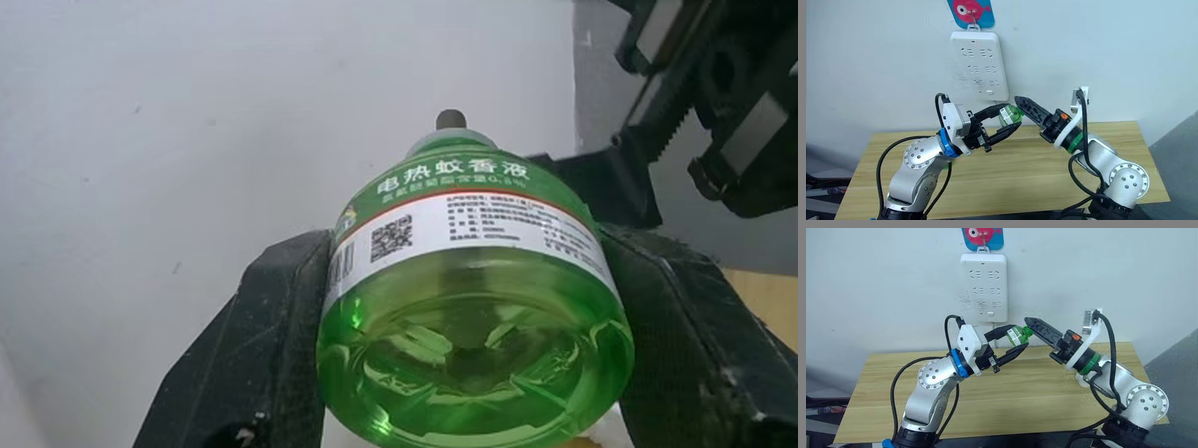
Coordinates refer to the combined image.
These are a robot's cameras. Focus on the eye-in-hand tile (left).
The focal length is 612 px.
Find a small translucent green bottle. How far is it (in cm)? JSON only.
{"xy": [476, 322], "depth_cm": 7.4}
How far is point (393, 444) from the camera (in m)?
0.08
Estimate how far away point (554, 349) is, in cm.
7.8
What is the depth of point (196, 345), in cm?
6.7
